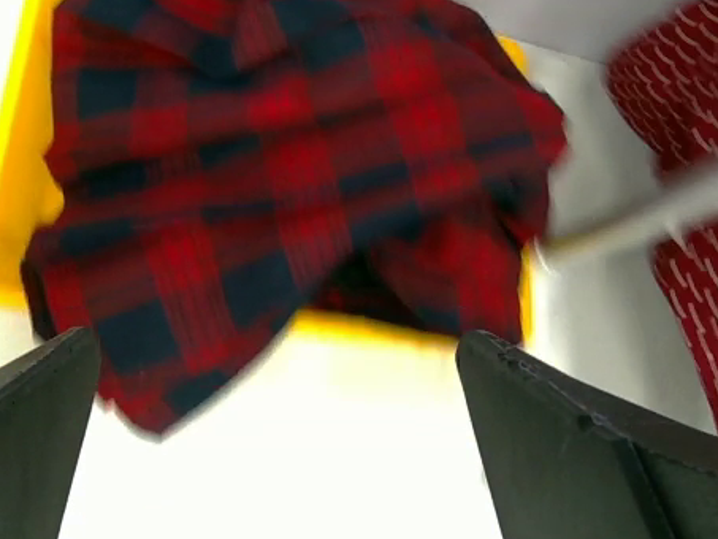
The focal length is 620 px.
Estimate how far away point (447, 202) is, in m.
0.363
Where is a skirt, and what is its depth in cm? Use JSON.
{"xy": [289, 148], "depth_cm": 38.1}
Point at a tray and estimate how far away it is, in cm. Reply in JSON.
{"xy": [0, 203], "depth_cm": 40.3}
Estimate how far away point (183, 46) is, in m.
0.419
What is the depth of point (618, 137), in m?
0.544
